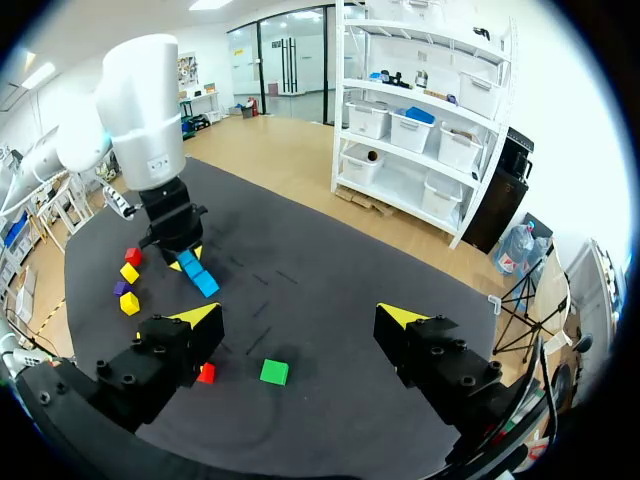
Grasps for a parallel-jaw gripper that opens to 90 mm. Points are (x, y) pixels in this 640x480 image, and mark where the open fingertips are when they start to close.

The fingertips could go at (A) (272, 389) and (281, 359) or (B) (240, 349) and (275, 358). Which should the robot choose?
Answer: A

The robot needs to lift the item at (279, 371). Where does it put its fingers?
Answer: [[258, 369], [295, 377]]

